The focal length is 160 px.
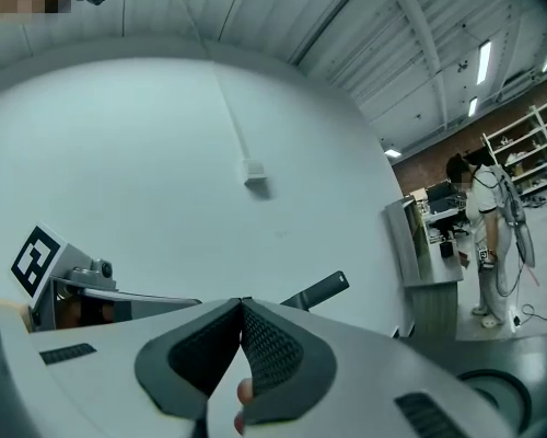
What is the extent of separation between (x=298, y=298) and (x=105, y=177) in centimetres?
67.1

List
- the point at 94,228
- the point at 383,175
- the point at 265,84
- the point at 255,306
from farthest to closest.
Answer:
the point at 383,175, the point at 265,84, the point at 94,228, the point at 255,306

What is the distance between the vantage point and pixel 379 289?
3.100 ft

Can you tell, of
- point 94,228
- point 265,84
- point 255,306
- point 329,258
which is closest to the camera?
point 255,306

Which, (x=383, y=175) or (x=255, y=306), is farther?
(x=383, y=175)

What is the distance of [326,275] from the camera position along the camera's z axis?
0.718m

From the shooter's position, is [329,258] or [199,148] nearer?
[199,148]

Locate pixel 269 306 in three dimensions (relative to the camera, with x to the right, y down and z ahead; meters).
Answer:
(-0.001, 0.057, 0.102)

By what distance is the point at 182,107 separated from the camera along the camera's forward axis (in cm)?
53.9

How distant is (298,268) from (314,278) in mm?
98

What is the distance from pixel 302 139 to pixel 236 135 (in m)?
0.406

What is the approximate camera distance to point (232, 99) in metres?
0.697

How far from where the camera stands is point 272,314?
9.0cm

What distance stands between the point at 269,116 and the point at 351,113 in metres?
1.265

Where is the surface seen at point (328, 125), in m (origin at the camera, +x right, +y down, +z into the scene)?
(0.428, -0.681, 1.120)

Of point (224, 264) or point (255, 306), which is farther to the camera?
point (224, 264)

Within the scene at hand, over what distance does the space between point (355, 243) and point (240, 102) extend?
3.149 feet

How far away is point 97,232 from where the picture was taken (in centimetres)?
30.6

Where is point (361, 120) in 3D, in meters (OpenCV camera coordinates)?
(1.021, -1.068, 1.624)

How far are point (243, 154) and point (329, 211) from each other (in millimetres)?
503

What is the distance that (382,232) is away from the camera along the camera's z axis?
1118 millimetres

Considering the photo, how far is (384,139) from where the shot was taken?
3271 millimetres

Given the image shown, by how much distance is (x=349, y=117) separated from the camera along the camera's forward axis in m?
1.436
